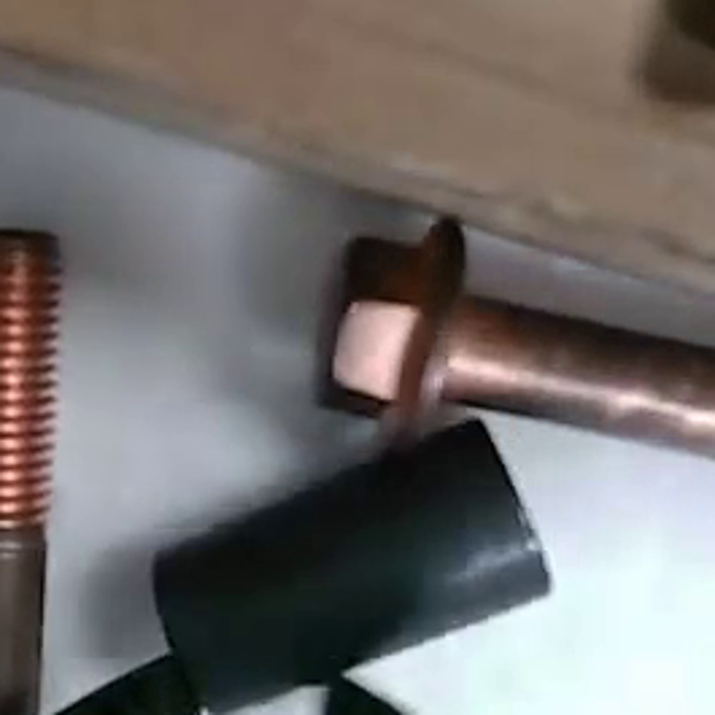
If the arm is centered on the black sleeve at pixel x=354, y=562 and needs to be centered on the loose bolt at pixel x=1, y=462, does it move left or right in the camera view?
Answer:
left
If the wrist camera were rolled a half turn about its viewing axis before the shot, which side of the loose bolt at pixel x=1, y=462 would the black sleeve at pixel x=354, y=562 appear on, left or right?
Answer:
left
